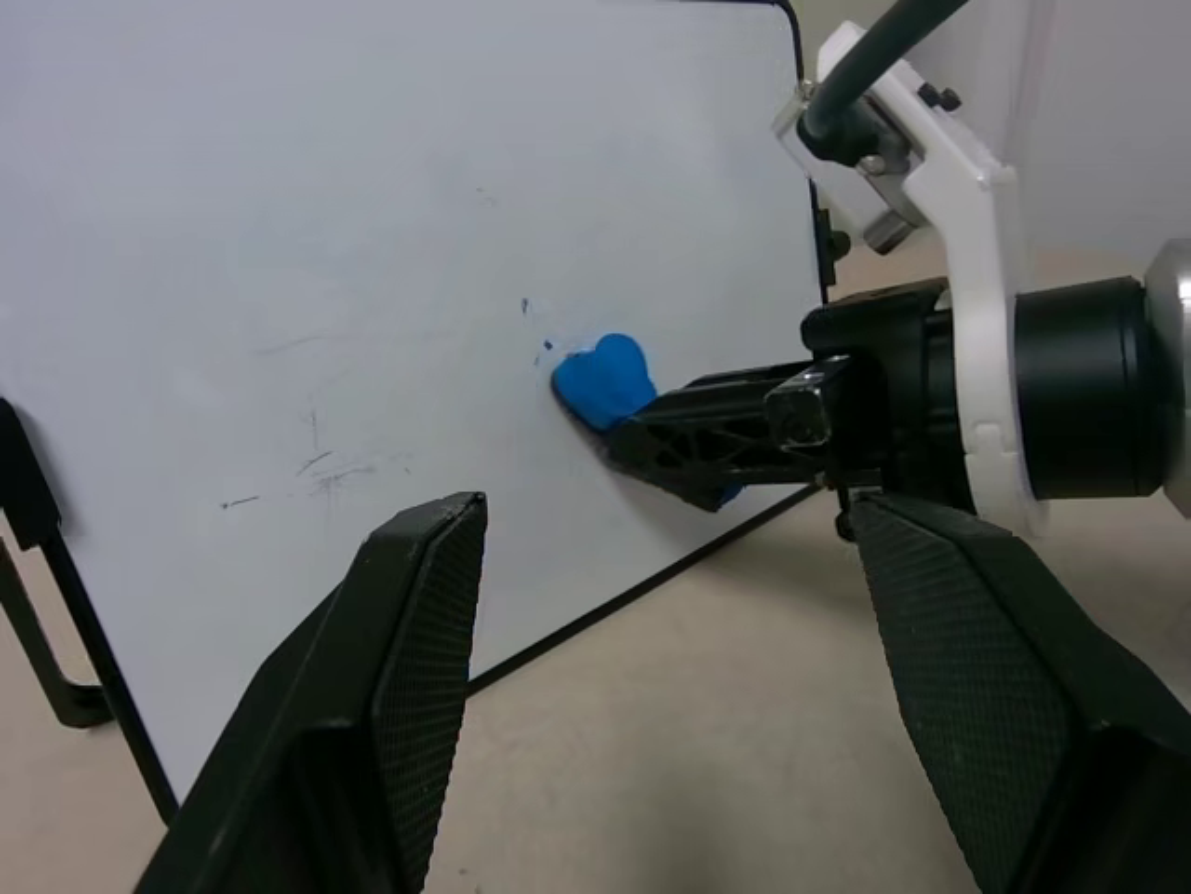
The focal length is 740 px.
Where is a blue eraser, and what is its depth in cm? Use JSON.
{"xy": [602, 382], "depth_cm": 22.8}
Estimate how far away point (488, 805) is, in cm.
19.3
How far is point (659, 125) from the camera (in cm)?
25.3
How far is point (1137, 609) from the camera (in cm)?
24.3
